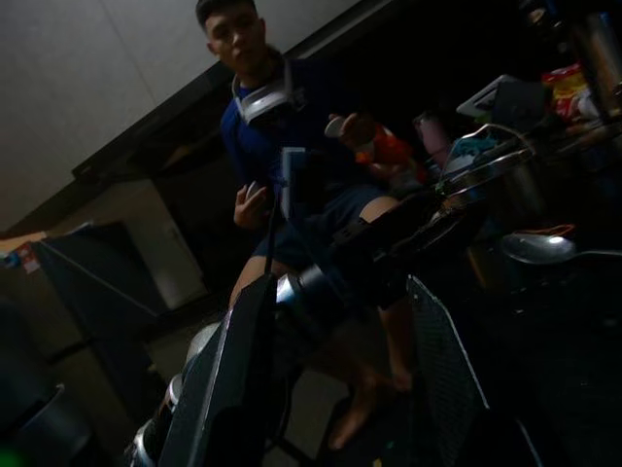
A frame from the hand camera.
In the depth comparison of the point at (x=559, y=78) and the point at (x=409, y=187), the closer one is the point at (x=559, y=78).
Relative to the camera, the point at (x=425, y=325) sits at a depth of 97 millimeters.
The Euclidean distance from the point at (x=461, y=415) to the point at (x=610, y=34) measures 668 millimeters.
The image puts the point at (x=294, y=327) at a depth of 263 millimeters.
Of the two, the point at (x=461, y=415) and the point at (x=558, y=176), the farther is the point at (x=558, y=176).
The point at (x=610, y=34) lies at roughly 532 millimeters from the camera.
